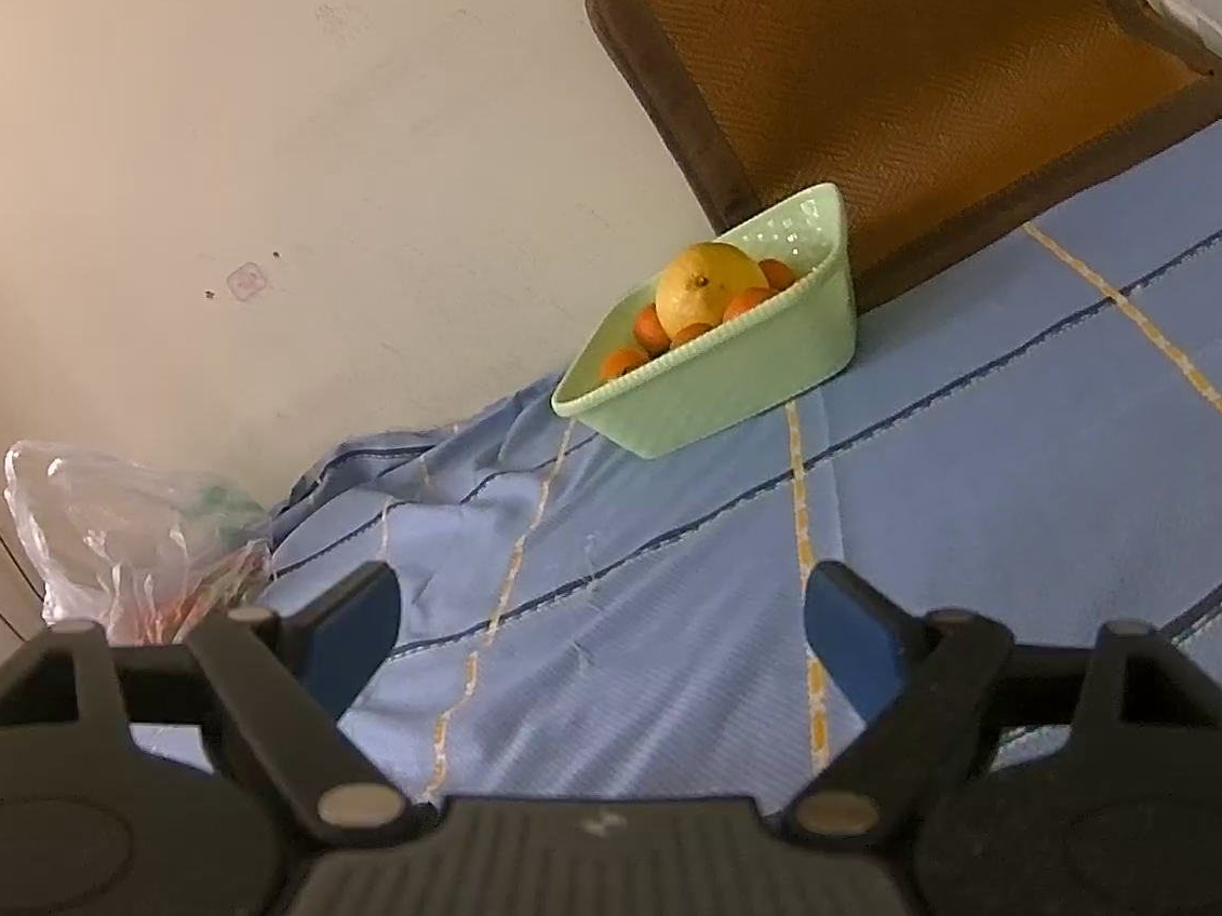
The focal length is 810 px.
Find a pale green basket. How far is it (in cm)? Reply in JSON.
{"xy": [794, 341], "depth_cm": 36.3}
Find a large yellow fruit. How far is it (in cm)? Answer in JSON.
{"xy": [693, 293], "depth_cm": 43.5}
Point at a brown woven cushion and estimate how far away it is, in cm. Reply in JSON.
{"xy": [819, 10], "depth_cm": 47.6}
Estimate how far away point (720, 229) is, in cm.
56.0
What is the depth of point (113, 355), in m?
0.651
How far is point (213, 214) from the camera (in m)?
0.590
